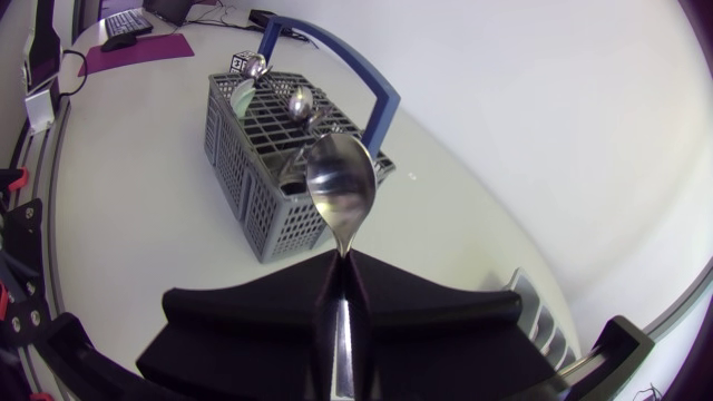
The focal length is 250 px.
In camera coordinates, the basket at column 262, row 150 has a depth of 8.4 inches.
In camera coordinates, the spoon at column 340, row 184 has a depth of 3.9 inches.
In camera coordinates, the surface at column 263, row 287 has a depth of 2.2 inches.
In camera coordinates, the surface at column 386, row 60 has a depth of 30.6 inches.
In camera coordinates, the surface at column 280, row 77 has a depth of 12.8 inches.
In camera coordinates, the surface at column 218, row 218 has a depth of 10.9 inches.
